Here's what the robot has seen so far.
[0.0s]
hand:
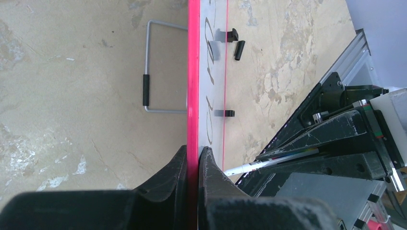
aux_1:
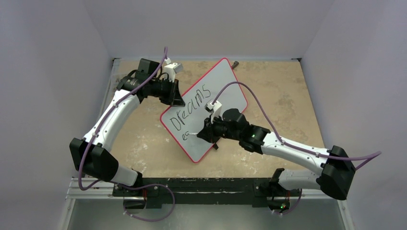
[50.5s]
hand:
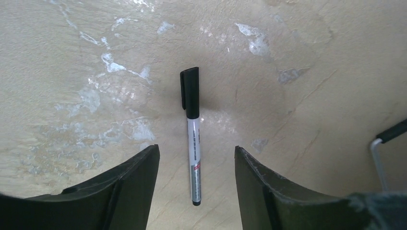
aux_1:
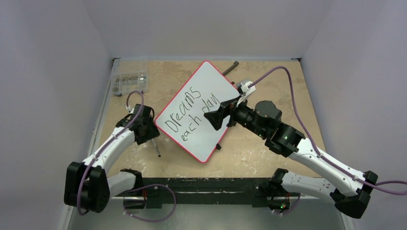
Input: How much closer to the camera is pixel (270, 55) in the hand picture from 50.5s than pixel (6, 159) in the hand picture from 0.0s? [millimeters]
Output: 100
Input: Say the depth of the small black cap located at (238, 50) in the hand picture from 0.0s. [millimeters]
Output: 427
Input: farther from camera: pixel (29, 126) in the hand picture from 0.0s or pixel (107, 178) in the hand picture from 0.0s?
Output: pixel (107, 178) in the hand picture from 0.0s
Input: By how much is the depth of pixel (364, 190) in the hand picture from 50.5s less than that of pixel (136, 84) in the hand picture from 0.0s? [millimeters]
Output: 91
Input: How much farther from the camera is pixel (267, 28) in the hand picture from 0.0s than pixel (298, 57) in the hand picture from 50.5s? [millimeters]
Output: 297
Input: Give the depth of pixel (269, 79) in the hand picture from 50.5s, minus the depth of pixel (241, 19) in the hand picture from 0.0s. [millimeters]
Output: -257
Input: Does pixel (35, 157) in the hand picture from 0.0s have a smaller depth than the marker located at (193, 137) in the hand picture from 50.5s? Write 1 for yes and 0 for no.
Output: 0
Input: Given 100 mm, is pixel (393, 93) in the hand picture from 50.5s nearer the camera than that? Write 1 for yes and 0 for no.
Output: 0
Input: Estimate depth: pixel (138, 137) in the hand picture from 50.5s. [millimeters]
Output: 182
